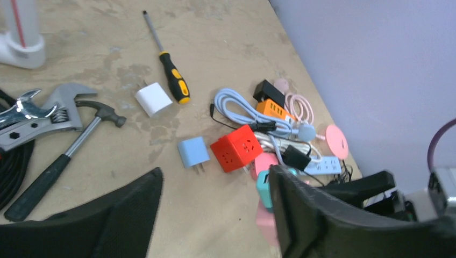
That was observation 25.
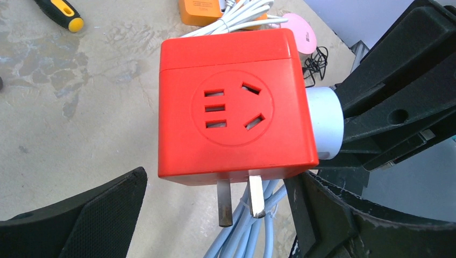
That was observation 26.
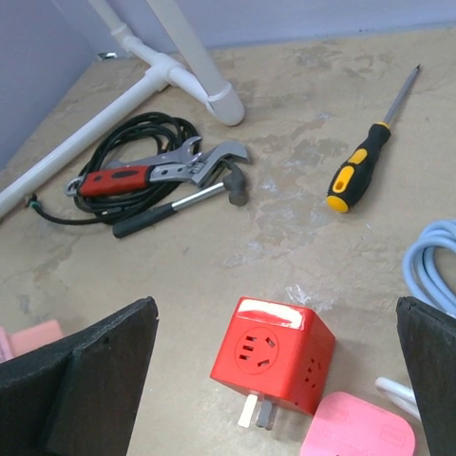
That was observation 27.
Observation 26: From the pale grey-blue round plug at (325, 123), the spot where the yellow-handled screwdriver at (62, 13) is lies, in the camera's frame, 25 centimetres to the left, 14 centimetres up and 17 centimetres forward.
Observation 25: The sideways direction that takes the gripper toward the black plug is right.
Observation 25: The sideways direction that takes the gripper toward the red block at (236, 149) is right.
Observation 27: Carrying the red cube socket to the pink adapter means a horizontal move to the right in the frame.
